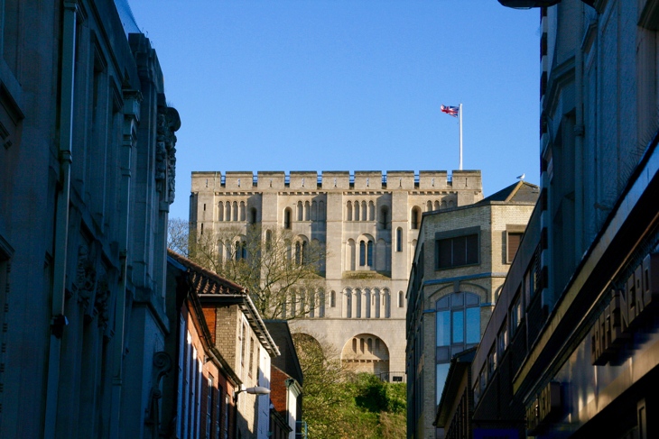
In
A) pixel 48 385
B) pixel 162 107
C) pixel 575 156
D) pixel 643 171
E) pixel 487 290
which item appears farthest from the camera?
pixel 487 290

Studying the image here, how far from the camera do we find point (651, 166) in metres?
9.95

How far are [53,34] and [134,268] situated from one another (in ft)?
28.2

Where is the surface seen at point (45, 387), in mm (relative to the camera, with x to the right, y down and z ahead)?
(-2840, 1680, 13602)

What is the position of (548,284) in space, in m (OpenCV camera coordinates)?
(3.01, 0.89, 18.72)

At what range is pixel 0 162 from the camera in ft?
39.8

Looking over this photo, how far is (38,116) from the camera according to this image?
12.9 meters

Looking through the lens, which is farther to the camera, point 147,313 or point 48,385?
point 147,313

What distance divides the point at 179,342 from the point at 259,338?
19.0 m

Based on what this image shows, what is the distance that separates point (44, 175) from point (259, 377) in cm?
3380

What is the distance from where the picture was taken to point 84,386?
17.5 m

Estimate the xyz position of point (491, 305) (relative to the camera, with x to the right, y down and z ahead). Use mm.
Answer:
(6074, 3215, 50969)

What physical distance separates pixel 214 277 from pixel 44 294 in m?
25.3

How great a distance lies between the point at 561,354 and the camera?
50.8ft

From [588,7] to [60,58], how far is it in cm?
649

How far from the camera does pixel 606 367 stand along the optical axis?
12547 mm

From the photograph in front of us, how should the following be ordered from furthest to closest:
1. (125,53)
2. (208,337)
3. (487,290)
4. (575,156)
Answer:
(487,290)
(208,337)
(125,53)
(575,156)

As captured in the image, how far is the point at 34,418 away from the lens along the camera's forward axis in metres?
13.0

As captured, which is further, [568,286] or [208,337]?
[208,337]

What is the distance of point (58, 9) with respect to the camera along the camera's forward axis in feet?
47.8

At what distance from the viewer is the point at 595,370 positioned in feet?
43.0

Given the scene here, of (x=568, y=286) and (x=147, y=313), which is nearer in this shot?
(x=568, y=286)

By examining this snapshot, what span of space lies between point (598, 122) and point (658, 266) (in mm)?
6047
